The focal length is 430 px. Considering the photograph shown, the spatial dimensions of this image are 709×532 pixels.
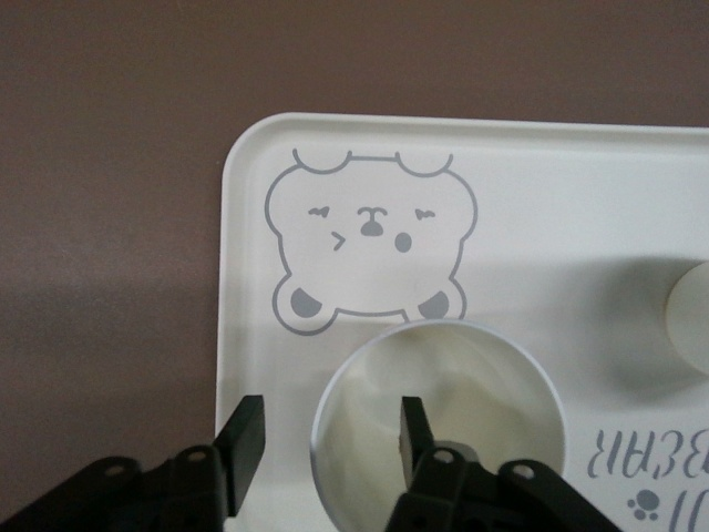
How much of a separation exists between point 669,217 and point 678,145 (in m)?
0.04

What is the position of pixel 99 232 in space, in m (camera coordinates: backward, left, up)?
(-0.209, 0.127, 0.019)

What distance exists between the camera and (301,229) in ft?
0.69

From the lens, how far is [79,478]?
104 mm

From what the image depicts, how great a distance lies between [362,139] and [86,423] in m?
0.19

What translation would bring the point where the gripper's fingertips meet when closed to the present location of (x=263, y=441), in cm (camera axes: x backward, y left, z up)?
(-0.2, 2.7, -0.4)

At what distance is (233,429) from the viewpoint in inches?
5.24

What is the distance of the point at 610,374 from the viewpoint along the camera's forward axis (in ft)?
0.70

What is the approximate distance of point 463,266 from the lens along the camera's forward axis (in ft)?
0.69

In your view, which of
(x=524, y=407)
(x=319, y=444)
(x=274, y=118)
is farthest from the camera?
(x=274, y=118)

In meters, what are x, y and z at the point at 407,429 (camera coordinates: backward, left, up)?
(-0.134, -0.015, -0.050)

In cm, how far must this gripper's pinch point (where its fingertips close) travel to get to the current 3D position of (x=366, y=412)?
3.5

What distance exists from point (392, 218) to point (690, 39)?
181 millimetres

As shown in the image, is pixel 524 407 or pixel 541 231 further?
pixel 541 231

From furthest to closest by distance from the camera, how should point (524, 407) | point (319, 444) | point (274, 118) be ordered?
1. point (274, 118)
2. point (524, 407)
3. point (319, 444)

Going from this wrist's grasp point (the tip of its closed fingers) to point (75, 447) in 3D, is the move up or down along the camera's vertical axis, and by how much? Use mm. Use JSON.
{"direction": "down", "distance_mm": 23}

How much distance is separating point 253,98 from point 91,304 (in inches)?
5.06

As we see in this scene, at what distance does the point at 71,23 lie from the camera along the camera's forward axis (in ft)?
0.69

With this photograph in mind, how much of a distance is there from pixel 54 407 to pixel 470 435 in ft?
0.65

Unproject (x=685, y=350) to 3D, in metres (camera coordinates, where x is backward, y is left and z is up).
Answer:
(-0.202, -0.156, -0.038)

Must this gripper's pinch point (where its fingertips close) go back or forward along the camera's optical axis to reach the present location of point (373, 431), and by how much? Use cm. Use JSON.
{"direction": "forward", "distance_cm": 2.9}

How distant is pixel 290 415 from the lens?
20.6cm

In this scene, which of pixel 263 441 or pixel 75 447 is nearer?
pixel 263 441

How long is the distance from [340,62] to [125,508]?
0.20m

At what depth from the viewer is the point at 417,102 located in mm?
215

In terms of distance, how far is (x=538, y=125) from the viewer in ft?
0.68

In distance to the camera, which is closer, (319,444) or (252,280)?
(319,444)
